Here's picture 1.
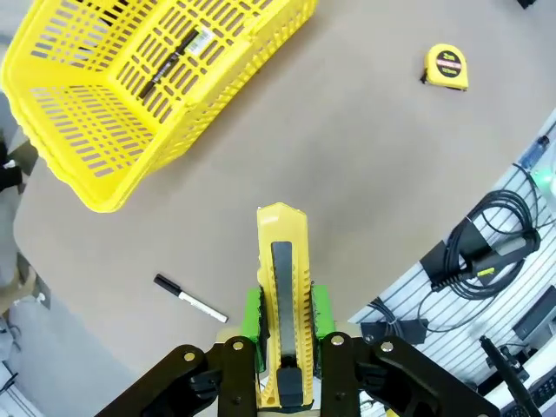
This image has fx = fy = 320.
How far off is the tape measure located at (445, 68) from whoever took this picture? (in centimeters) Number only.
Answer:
33.8
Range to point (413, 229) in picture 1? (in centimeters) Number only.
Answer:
41.7
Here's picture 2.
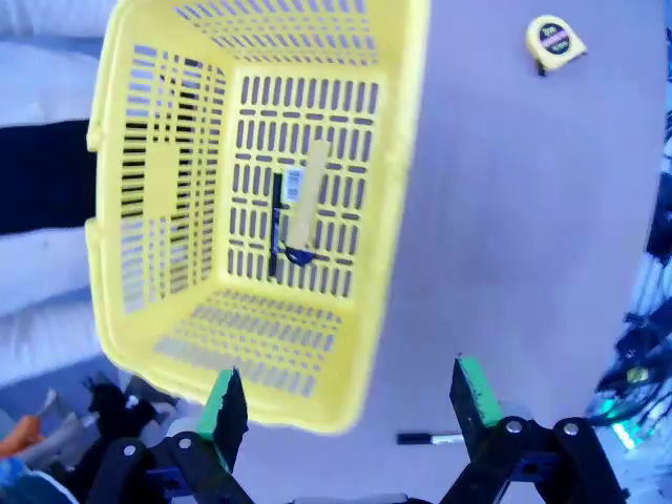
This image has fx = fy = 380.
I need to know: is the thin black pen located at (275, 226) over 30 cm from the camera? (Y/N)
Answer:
Y.
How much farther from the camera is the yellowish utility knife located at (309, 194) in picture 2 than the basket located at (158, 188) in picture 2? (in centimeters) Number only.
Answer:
7.6
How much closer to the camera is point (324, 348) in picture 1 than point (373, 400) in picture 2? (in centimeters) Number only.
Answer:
38.2
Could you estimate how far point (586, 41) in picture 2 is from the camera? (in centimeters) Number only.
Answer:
31.9
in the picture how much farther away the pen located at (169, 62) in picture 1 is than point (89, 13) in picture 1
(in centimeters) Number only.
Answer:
10.3
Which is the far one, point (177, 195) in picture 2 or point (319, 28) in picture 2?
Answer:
point (177, 195) in picture 2
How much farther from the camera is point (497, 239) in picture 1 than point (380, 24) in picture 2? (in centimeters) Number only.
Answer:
27.2
